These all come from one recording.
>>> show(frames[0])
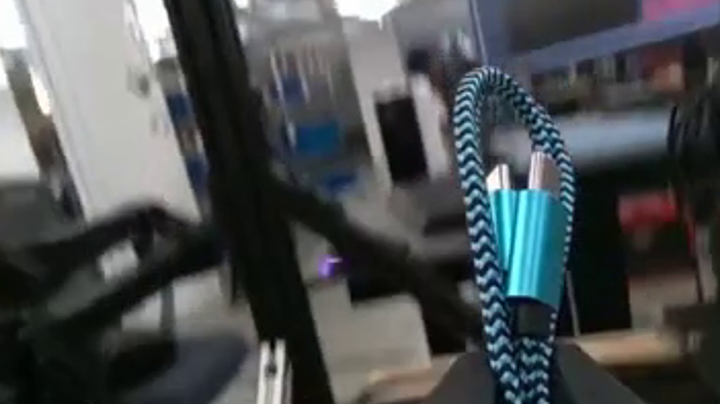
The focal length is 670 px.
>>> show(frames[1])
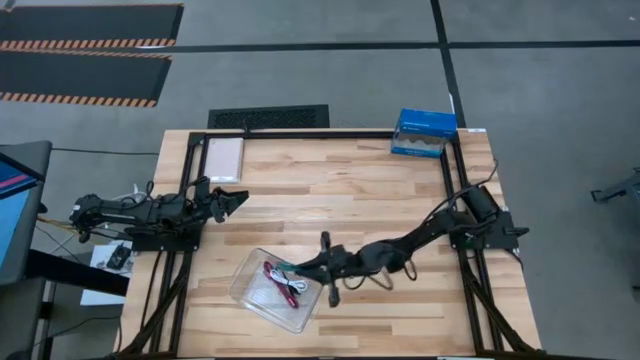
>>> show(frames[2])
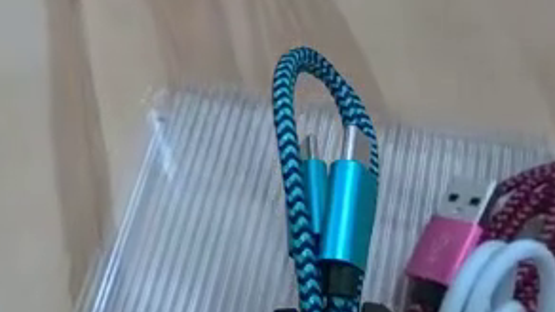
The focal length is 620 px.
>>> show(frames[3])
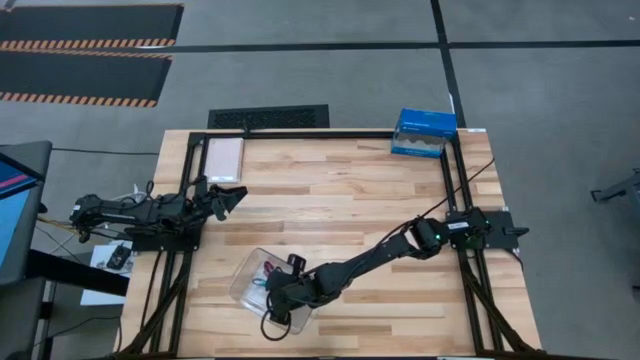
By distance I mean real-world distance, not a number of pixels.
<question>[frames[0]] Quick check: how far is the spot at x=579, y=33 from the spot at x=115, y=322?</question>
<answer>Straight-line distance, the spot at x=579, y=33 to the spot at x=115, y=322: 74.9cm.</answer>
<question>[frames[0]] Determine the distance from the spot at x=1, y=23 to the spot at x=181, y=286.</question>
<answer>The real-world distance between the spot at x=1, y=23 and the spot at x=181, y=286 is approximately 384.2cm.</answer>
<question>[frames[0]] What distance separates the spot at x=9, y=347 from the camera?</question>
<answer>The photo places the spot at x=9, y=347 at a depth of 57.6cm.</answer>
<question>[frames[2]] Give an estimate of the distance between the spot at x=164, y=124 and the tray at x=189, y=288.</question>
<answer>Measured in 3D, the distance from the spot at x=164, y=124 to the tray at x=189, y=288 is 5.5cm.</answer>
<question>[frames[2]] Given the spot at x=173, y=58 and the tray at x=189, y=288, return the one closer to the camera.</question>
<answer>Comparing how far the spot at x=173, y=58 and the tray at x=189, y=288 are from the camera, the nearer is the tray at x=189, y=288.</answer>
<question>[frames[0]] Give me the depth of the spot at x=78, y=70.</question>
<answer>The spot at x=78, y=70 is at a depth of 399.8cm.</answer>
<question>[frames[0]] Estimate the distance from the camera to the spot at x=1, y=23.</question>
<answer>The spot at x=1, y=23 sits 400.9cm from the camera.</answer>
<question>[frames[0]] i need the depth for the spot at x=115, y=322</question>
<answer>The spot at x=115, y=322 appears at a camera distance of 67.7cm.</answer>
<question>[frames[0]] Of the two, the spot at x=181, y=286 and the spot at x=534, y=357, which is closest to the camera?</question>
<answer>Of the two, the spot at x=181, y=286 and the spot at x=534, y=357, the one nearest the camera is the spot at x=534, y=357.</answer>
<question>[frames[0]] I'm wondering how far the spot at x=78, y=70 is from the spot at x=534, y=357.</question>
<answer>The actual distance between the spot at x=534, y=357 and the spot at x=78, y=70 is close to 428.0cm.</answer>
